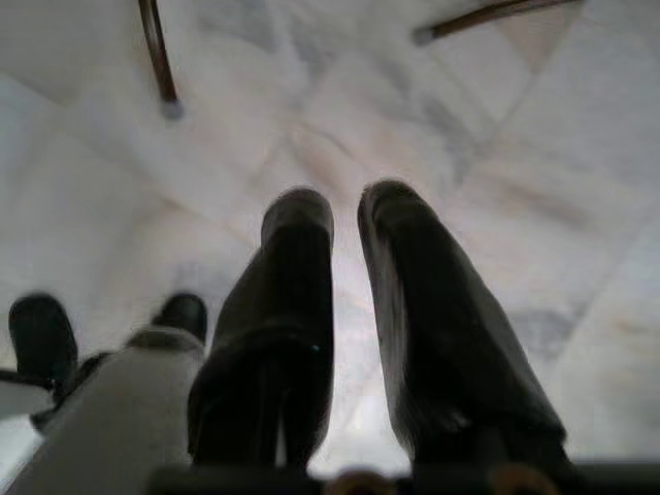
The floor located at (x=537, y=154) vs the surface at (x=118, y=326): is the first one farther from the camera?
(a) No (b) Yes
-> (b) Yes
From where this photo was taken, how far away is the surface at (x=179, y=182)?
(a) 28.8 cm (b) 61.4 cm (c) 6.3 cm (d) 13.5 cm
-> (b) 61.4 cm
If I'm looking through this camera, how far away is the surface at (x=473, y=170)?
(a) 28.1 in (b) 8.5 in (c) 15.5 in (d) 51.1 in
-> (a) 28.1 in
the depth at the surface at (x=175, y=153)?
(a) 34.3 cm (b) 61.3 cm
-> (b) 61.3 cm
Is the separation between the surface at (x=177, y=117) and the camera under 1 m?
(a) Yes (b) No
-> (a) Yes
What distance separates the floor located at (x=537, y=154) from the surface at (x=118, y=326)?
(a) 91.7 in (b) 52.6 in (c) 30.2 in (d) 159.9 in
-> (c) 30.2 in
